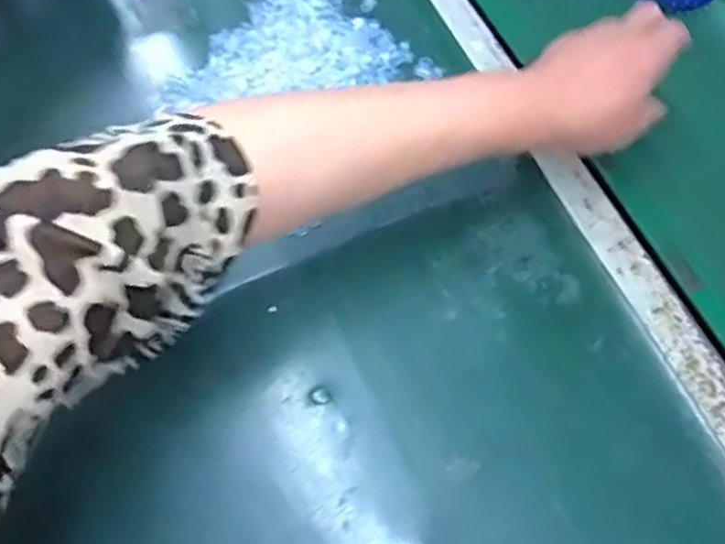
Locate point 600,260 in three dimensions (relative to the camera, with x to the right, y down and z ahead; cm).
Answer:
(16.0, -0.8, 45.3)

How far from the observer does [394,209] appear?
0.468 m

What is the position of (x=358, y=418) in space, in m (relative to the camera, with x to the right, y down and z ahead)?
(-0.002, 0.088, 0.412)

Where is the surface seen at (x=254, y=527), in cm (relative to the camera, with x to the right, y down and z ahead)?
(-6.0, 14.3, 38.5)

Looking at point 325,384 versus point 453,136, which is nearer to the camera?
point 453,136

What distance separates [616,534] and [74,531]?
0.296m

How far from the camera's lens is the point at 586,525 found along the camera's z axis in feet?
1.261

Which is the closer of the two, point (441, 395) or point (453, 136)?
point (453, 136)

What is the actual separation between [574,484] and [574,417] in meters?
0.039

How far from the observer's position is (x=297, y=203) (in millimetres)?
350

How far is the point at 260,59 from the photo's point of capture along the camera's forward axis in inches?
19.45

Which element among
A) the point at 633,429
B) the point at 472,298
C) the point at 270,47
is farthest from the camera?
the point at 270,47

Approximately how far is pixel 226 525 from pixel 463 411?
0.152m

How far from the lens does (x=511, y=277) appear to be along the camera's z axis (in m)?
0.450

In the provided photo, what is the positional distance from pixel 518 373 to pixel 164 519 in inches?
8.84

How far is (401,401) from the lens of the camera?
41.9 centimetres

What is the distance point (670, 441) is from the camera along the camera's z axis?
1.292 ft

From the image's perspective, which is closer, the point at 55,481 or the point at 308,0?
the point at 55,481

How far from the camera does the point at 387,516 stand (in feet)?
1.271

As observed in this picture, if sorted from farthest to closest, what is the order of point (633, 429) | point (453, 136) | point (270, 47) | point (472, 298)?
1. point (270, 47)
2. point (472, 298)
3. point (633, 429)
4. point (453, 136)

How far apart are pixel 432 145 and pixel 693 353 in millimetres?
224

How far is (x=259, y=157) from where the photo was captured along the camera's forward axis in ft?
1.062

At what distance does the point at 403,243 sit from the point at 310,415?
0.129 m
